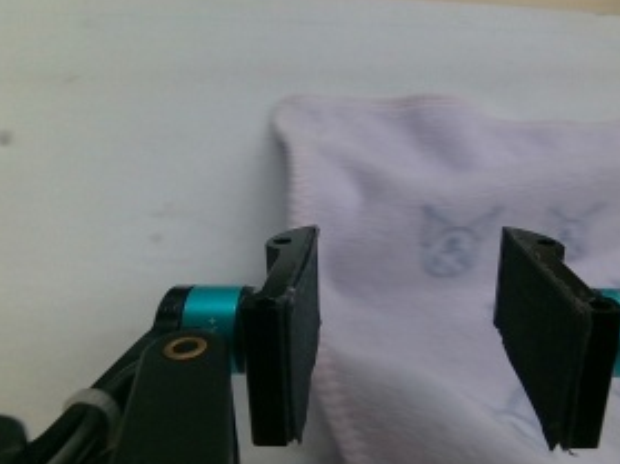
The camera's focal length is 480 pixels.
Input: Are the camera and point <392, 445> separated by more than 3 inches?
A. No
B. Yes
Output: B.
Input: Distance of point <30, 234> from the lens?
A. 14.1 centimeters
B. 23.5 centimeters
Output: A.
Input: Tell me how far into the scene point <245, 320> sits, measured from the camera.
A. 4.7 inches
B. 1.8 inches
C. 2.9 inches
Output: C.
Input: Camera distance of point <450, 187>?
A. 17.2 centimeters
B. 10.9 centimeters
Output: A.
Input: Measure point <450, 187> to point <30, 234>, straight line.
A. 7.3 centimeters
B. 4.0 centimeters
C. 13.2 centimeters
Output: C.
